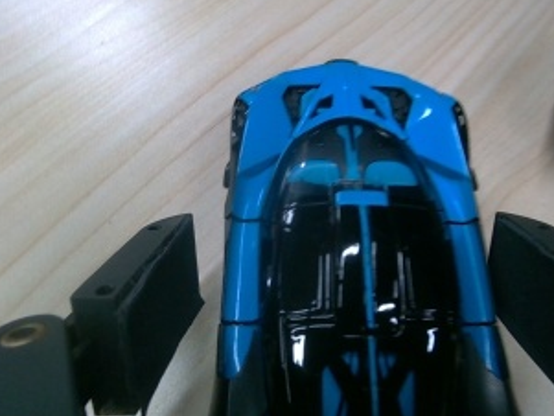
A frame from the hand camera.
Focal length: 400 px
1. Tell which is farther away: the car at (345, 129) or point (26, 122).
Point (26, 122)
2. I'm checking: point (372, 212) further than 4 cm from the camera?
Yes
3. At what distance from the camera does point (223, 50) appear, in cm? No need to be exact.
16 cm
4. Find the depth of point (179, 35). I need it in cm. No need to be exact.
16 cm
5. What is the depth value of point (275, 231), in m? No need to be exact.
0.09 m
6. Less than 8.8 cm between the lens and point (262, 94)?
No
